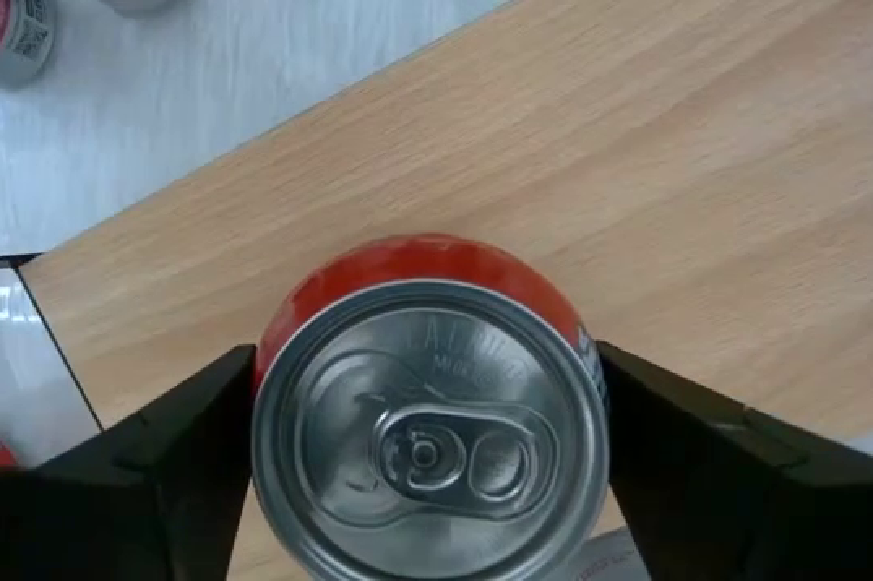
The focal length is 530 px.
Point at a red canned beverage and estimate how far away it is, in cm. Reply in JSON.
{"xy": [429, 432], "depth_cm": 7.9}
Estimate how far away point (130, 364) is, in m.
0.21
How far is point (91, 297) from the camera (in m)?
0.21
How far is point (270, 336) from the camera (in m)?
0.09
